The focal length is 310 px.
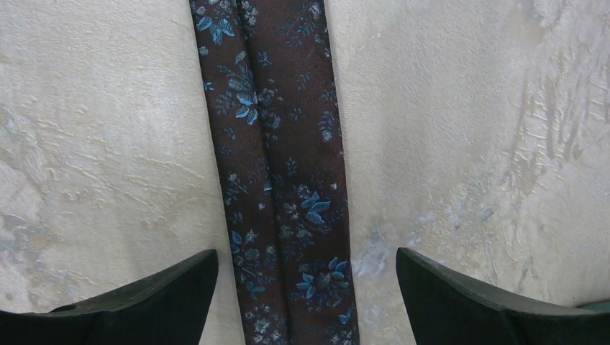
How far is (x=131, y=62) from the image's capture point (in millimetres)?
125

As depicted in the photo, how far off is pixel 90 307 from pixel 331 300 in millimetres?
108

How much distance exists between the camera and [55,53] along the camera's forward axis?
121 mm

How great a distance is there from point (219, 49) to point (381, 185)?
94 millimetres

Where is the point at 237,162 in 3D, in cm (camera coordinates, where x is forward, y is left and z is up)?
(13.6, 3.2, 0.6)

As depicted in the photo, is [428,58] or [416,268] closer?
[416,268]

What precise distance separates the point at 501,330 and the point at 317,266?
9.1 cm

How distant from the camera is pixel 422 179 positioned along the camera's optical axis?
154 mm

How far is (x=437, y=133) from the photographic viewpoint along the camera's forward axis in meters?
0.15

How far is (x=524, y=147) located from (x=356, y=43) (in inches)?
3.96

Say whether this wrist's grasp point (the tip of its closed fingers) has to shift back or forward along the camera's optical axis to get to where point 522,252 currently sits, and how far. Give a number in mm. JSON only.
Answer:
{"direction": "forward", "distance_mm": 28}

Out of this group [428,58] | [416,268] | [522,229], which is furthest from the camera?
[522,229]

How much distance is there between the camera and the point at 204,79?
0.13 metres

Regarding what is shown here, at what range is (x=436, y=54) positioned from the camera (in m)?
0.14

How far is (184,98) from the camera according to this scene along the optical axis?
0.431 ft

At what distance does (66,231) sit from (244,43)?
0.384 feet

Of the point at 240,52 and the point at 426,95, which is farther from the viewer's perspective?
the point at 426,95

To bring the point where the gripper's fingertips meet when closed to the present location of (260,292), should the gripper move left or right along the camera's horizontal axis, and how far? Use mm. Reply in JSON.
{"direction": "left", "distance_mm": 22}

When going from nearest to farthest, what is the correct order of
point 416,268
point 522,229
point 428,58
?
1. point 416,268
2. point 428,58
3. point 522,229

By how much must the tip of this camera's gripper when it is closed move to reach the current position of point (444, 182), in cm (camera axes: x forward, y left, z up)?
(1.0, -6.9, 3.3)

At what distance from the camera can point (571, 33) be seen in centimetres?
14.3

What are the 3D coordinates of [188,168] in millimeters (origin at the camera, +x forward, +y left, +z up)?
(140, 55, 4)

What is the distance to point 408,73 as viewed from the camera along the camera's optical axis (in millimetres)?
139

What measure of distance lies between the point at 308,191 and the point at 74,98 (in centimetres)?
10.4

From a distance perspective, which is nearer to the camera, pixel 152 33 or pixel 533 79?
pixel 152 33

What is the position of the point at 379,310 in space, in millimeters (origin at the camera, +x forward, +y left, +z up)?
(174, -39, -75)

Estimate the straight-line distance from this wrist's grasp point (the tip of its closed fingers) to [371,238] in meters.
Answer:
0.04
